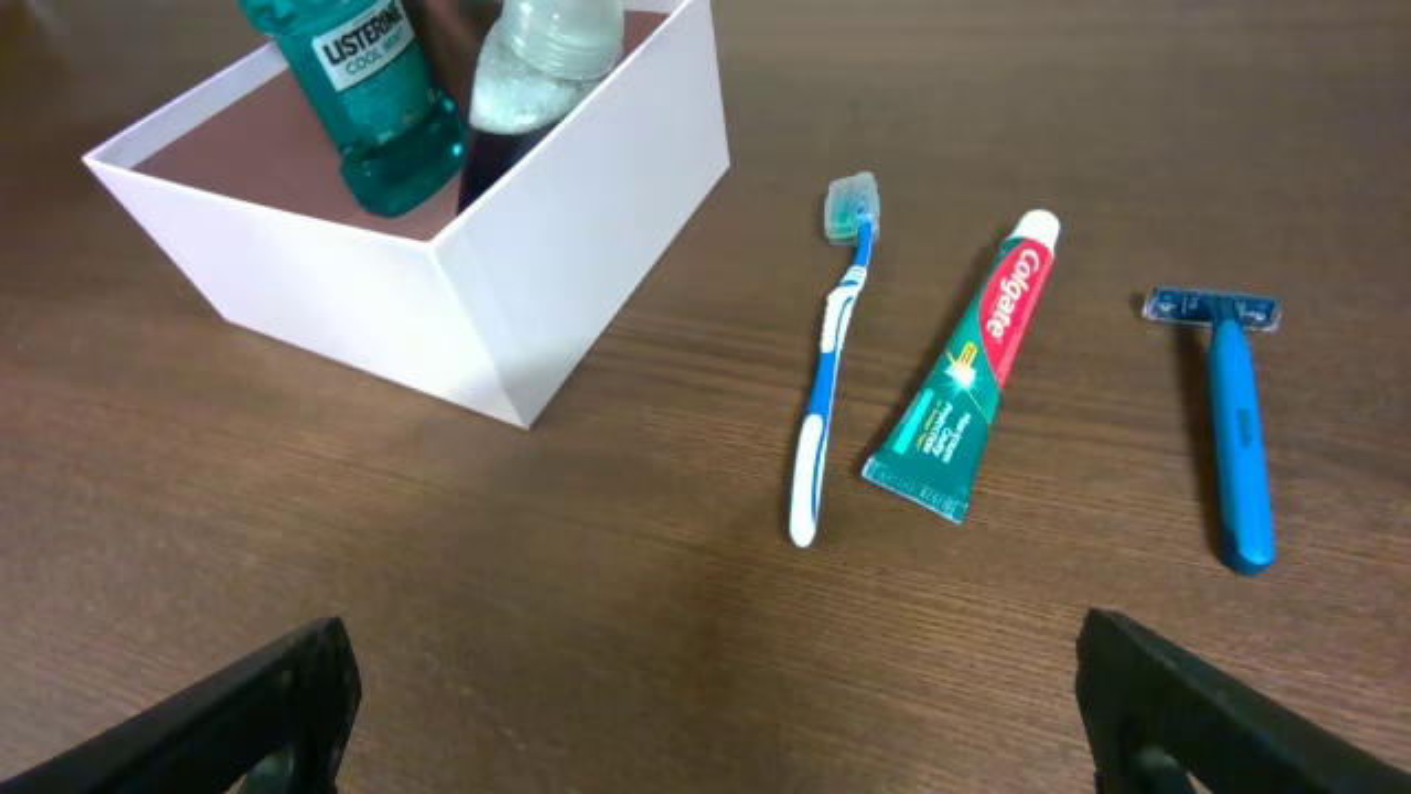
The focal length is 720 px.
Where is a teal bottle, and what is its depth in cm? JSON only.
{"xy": [356, 56], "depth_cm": 33.5}
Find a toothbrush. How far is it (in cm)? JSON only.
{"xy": [854, 201], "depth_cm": 32.6}
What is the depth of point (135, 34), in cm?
68.2
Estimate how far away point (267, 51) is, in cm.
33.5
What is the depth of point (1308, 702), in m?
0.184
